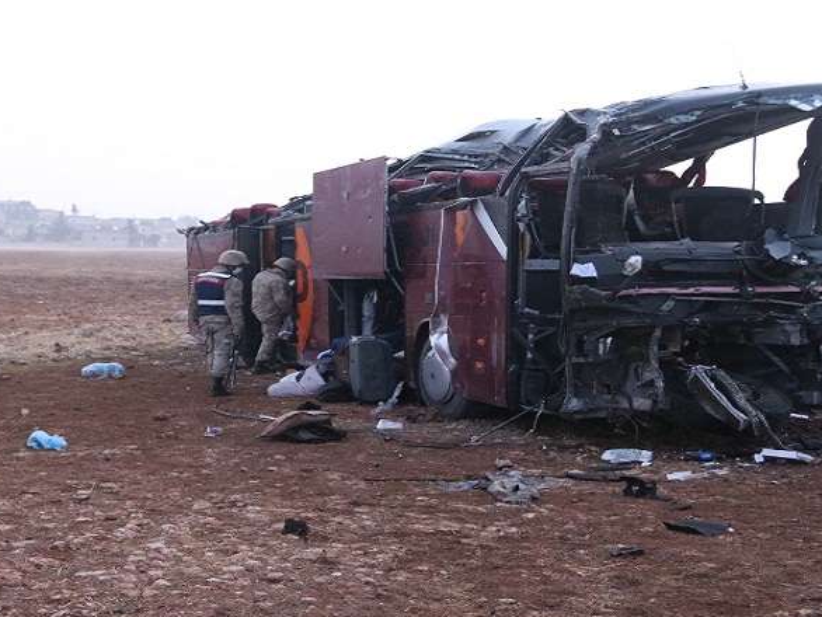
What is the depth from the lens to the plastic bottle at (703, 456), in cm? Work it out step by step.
Edge pixels: (682, 456), (724, 456)
True size across the line of sight ≈ 29.9 cm
Size in the image = 724 − 682 = 42 px
Focal length ≈ 1110 px
Distance from the camera = focal length × true size ÷ size in the image = 1110 × 29.9 ÷ 42 = 790.2 cm
